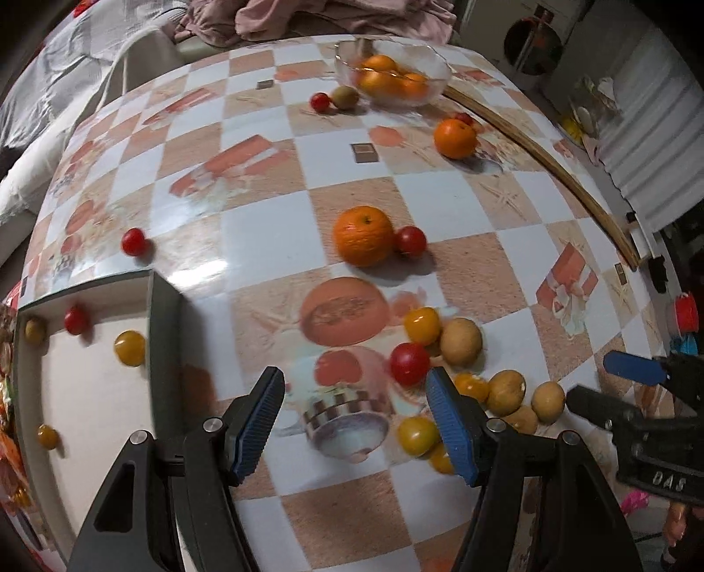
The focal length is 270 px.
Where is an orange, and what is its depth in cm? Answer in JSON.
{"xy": [363, 233], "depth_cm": 14.2}
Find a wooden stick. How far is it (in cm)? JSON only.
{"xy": [507, 128], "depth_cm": 22.4}
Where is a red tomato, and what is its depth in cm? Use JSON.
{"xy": [409, 360], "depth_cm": 13.3}
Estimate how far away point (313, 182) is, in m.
0.18
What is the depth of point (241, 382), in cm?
14.0
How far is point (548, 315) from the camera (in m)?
0.17
